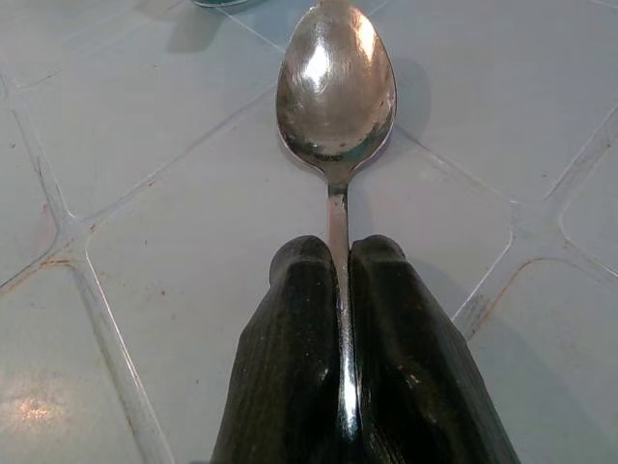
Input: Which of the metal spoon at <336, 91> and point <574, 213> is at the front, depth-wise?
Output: point <574, 213>
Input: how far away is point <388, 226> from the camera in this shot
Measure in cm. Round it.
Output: 11 centimetres
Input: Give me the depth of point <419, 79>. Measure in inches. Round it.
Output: 5 inches
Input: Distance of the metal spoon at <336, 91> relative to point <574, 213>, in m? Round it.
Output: 0.08 metres
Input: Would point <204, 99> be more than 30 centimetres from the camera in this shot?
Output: nope
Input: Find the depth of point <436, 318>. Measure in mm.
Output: 70 millimetres
